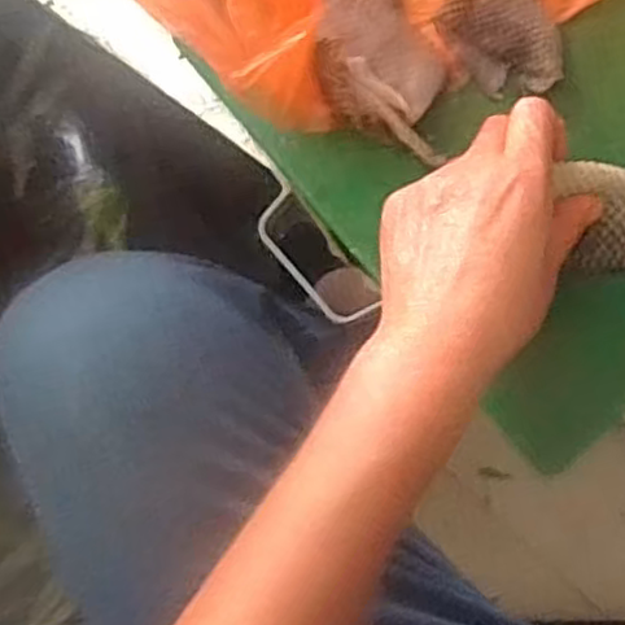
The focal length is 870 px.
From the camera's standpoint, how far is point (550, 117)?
0.396 m

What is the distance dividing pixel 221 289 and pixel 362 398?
12.7cm

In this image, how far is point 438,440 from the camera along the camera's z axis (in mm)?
358

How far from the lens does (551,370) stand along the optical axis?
1.424 feet

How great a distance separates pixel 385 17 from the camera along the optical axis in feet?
1.535

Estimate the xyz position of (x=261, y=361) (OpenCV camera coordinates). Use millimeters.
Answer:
(-23, 23, 451)

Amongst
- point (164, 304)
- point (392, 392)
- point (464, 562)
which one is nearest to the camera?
point (392, 392)

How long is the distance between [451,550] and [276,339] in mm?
426

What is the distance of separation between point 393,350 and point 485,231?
0.065 m

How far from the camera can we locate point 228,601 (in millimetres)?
358

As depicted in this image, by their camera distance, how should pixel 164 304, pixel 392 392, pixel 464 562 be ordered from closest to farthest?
pixel 392 392, pixel 164 304, pixel 464 562

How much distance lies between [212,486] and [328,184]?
0.168 metres

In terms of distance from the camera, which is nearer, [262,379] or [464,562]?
[262,379]

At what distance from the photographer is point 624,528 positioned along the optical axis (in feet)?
2.674

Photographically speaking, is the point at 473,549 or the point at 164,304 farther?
the point at 473,549

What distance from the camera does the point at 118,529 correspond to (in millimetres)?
416

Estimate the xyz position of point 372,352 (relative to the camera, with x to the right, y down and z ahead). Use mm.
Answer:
(27, 16, 377)

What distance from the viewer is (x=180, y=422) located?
0.423 metres

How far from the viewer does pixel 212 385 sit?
433 millimetres

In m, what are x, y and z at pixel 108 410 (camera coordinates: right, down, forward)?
(-0.086, 0.041, 0.413)

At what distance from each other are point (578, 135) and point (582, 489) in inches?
18.17

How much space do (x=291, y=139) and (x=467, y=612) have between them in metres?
0.266
